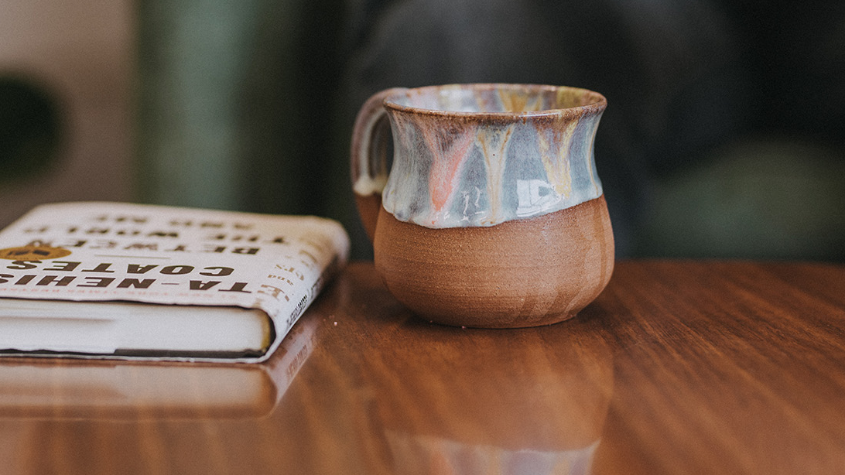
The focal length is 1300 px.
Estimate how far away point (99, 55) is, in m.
1.56
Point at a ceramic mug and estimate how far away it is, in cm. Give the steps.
Pixel: (484, 200)
Endpoints: (360, 110), (603, 288)
Size in pixels = √((603 - 360)² + (288 - 110)²) = 301 px
Physical size ≈ 10.9 cm
Distance from the camera = focal length × physical size / size in pixels = 1300 × 10.9 / 301 = 47.1 cm
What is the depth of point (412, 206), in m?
0.47
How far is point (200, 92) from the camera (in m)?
0.85
